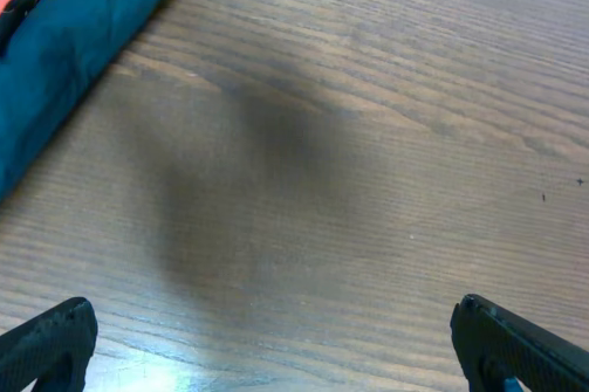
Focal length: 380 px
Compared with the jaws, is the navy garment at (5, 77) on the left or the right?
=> left
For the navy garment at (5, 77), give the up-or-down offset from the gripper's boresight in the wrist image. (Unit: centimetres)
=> 3.7 cm up
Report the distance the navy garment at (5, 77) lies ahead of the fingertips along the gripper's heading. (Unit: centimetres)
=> 11.8 cm
